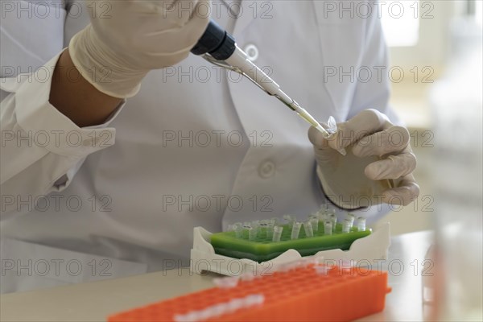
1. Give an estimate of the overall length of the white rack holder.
5.9 inches
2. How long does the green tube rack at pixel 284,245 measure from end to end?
4.7 inches
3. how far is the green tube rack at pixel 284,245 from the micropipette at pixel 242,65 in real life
5.3 inches
